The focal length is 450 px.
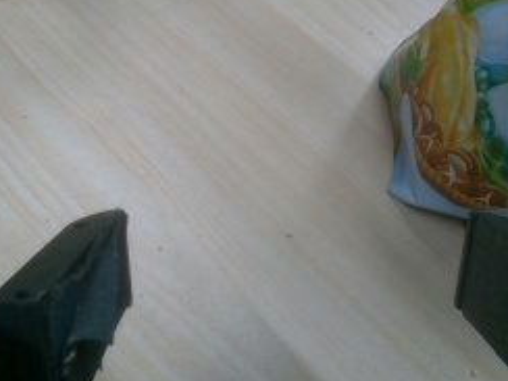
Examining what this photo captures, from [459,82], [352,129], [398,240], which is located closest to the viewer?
[459,82]

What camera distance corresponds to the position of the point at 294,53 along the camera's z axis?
0.704ft

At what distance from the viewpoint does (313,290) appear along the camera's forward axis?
0.154 metres

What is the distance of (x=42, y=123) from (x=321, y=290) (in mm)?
116

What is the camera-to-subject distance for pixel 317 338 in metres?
0.145

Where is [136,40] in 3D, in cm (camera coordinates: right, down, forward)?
(-5.1, -6.4, 19.6)

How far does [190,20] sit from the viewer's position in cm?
21.0

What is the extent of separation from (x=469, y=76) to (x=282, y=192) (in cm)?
7.4

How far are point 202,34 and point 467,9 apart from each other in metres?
0.109

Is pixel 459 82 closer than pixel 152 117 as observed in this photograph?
Yes

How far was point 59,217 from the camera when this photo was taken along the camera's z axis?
147mm

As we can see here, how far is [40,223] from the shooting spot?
0.145 metres

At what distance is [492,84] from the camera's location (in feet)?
0.457

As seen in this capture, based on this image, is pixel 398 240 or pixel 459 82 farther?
pixel 398 240

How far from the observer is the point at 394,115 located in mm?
195

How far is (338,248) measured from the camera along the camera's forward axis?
0.165 meters

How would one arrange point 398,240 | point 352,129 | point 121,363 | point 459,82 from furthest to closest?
point 352,129, point 398,240, point 459,82, point 121,363

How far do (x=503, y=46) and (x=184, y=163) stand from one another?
0.365 ft

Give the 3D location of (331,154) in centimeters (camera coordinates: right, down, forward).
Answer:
(3.2, -1.4, 18.7)

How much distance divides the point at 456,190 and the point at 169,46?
0.131 metres

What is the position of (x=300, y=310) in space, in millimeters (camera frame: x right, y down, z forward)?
(16, 40, 149)

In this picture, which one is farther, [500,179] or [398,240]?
[398,240]

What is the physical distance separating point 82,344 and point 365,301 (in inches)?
4.29
